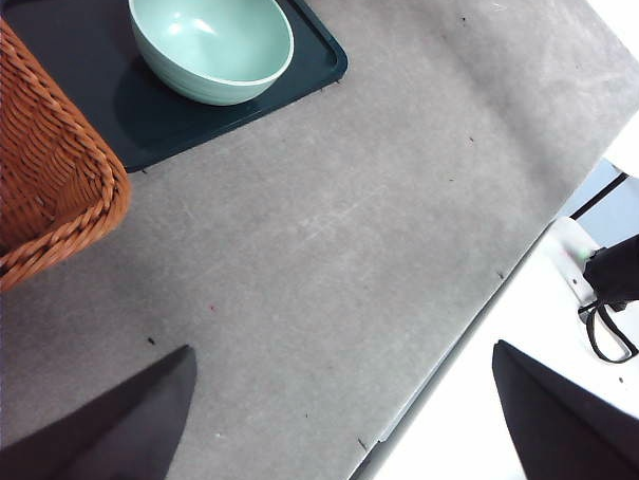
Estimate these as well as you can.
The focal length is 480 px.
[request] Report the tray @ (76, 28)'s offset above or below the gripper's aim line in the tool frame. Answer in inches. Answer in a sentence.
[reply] The TCP, moving up or down in gripper coordinates to center on the tray @ (76, 28), needs to go 4 inches up.
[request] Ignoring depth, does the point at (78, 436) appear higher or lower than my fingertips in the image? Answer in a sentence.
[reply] In the image, the point at (78, 436) appears lower than the fingertips.
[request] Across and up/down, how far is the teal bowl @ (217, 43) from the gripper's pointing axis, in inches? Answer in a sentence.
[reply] Aligning the claw with the teal bowl @ (217, 43) in gripper coordinates takes 4 inches to the left and 3 inches up.
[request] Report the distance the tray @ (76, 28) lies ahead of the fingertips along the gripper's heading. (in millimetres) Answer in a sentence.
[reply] Moving straight along its axis, the tool tip reaches the level of the tray @ (76, 28) after 294 millimetres.
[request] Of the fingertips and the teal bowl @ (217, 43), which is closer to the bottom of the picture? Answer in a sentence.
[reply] The fingertips are closer to the bottom edge than the teal bowl @ (217, 43).
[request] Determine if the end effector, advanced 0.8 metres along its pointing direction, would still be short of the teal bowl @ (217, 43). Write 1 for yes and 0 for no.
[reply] 0
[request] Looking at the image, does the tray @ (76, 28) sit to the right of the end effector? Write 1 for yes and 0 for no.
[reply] 0
